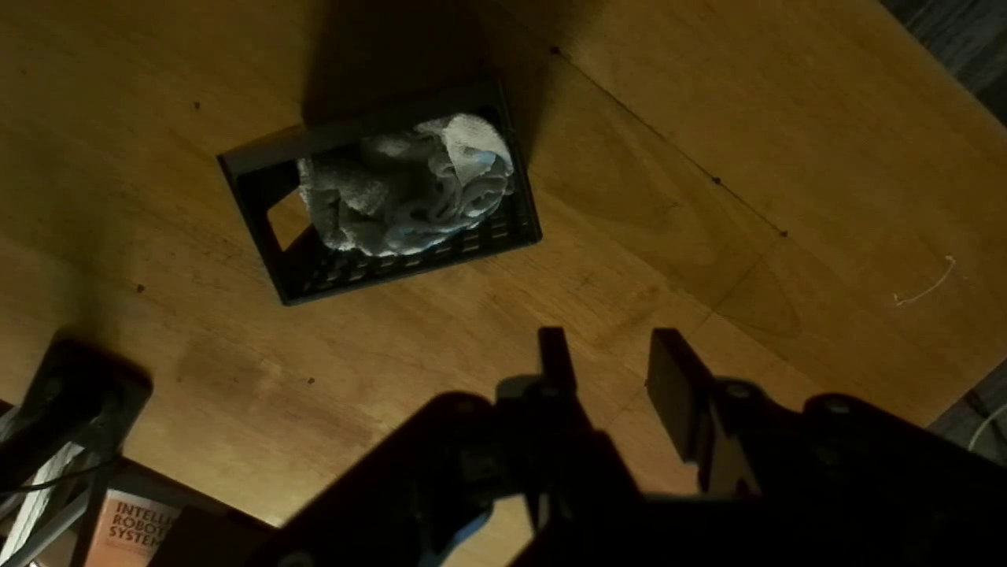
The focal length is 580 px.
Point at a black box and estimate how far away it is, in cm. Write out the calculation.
Location: (316, 272)
Edges: (359, 117), (403, 276)
Apparent size = sqrt((403 - 359)**2 + (276 - 117)**2) = 165 px
Real size ~ 9.5 cm
Distance from the camera = focal length * real size / apparent size = 580 * 9.5 / 165 = 33.4 cm
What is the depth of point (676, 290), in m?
0.44
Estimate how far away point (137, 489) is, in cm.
93.1
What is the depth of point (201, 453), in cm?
48.9
